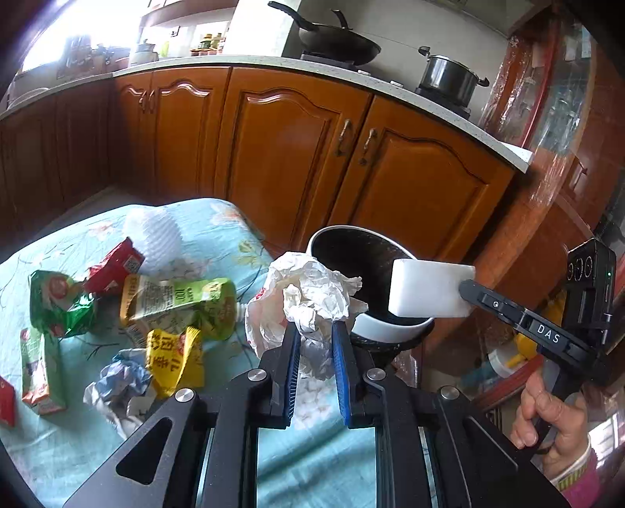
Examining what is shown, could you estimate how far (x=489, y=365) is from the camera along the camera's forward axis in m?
0.676

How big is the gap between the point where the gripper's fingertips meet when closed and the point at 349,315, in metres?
0.021

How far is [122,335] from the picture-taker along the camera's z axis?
0.582 feet

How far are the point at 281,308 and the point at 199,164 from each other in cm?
88.7

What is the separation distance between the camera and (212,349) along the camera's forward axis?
205mm

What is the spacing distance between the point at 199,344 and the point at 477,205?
2.398 feet

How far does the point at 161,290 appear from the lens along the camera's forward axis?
0.207m

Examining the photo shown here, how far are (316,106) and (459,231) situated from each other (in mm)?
553

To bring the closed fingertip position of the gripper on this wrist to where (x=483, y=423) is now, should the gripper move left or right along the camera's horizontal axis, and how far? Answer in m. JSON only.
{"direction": "right", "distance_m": 0.049}

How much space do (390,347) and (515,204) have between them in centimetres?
66.6

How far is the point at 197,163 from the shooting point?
781 millimetres

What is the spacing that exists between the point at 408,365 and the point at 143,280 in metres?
0.583

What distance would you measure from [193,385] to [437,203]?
700 millimetres

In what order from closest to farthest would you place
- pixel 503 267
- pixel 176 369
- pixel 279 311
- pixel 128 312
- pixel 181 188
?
pixel 279 311 → pixel 176 369 → pixel 128 312 → pixel 503 267 → pixel 181 188

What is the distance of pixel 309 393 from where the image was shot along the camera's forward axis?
0.201 meters

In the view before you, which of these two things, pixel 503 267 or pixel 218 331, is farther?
pixel 503 267

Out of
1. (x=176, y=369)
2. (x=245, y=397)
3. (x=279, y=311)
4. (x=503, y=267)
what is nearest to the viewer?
(x=245, y=397)

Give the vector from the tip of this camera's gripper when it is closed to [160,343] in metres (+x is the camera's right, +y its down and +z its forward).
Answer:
(-0.119, 0.023, 0.021)

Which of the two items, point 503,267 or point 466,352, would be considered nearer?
point 503,267

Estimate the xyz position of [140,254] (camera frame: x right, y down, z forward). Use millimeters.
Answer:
(-187, -14, 209)

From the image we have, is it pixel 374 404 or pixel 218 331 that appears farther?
pixel 218 331

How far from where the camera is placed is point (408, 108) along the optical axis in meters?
0.490

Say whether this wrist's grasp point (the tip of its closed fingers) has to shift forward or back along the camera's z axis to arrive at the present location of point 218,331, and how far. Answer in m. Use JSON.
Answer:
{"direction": "forward", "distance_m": 0.083}

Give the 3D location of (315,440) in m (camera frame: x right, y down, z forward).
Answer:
(0.000, 0.142, 0.163)

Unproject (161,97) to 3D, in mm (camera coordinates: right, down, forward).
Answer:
(-621, -690, 635)

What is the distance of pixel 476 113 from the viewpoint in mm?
773

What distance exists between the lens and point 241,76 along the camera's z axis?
542mm
